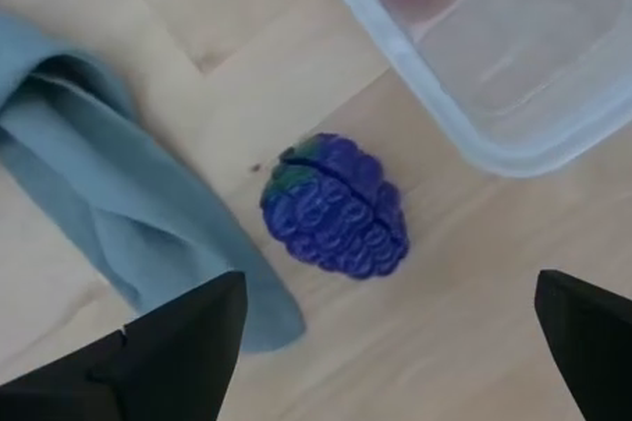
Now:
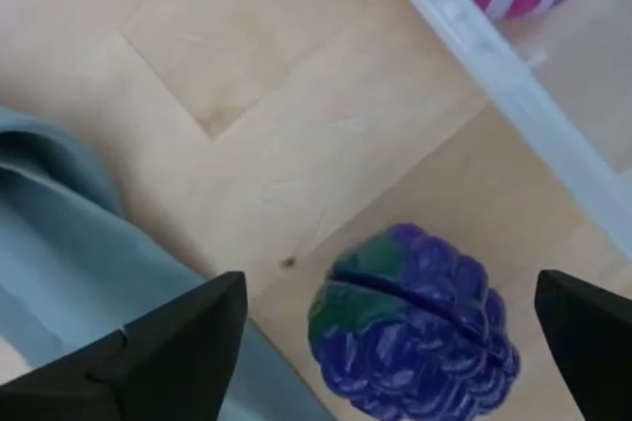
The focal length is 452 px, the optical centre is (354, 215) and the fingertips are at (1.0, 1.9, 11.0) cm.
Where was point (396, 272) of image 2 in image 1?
[316, 155]
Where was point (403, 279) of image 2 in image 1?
[319, 159]
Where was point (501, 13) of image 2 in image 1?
out of view
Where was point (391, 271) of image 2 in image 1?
[313, 154]
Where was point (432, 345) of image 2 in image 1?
[334, 199]
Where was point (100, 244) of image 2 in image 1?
[121, 141]
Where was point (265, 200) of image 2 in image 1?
[239, 121]
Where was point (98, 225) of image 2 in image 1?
[119, 128]
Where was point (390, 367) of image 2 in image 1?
[308, 214]
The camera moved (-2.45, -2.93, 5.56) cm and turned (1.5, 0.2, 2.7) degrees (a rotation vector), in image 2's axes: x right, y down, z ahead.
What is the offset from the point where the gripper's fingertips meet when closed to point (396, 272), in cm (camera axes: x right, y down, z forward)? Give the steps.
In image 1: (316, 155)
Lens distortion: small
Corrected for the turn = (316, 155) rotated by (-1.5, -0.2, -2.7) degrees = (312, 169)
Shift in y = 169 − 272 = -103 px
Pixels from centre = 169 − 215 = -46 px
Depth = (focal length × move down − pixels from centre × move ahead) / shift = (452 × (-2.93) − (-46) × 5.56) / (-103) = (-1324.36 − (-255.76)) / (-103) = -1068.6 / (-103) = 10.4 cm
Right of the camera = (x − centre x) × depth / focal length = (396 − 354) × 10.4 / 452 = 1.0 cm
Down from the camera = (y − centre y) × depth / focal length = (272 − 215) × 10.4 / 452 = 1.3 cm
From the fingertips = (right, down, depth) − fingertips = (1.0, 1.3, 10.4) − (1.0, 1.9, 11.0) = (0.0, -0.6, -0.6) cm
Would closing now pinch that exact spot? yes
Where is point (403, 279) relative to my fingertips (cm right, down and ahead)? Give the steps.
In image 1: (319, 159)
Lens distortion: small
Corrected for the turn = (319, 159) rotated by (-1.5, -0.2, -2.7) degrees = (315, 173)
Shift in y = 173 − 279 = -106 px
Pixels from centre = 173 − 215 = -42 px
Depth = (focal length × move down − pixels from centre × move ahead) / shift = (452 × (-2.93) − (-42) × 5.56) / (-106) = (-1324.36 − (-233.52)) / (-106) = -1090.84 / (-106) = 10.3 cm
Right of the camera = (x − centre x) × depth / focal length = (403 − 354) × 10.3 / 452 = 1.1 cm
Down from the camera = (y − centre y) × depth / focal length = (279 − 215) × 10.3 / 452 = 1.5 cm
From the fingertips = (right, down, depth) − fingertips = (1.1, 1.5, 10.3) − (1.0, 1.9, 11.0) = (0.1, -0.4, -0.7) cm
Would closing now pinch that exact spot? yes
